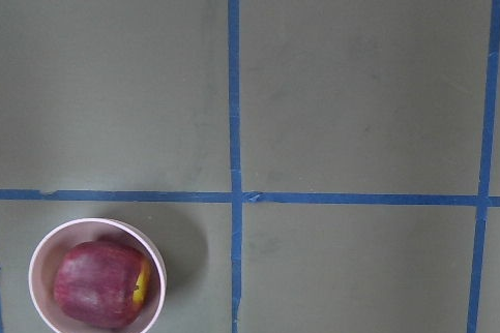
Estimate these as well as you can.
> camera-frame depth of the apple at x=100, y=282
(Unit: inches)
16.1
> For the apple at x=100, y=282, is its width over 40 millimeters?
Yes.
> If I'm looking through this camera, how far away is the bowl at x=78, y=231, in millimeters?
449
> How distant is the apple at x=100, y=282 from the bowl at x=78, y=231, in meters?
0.069
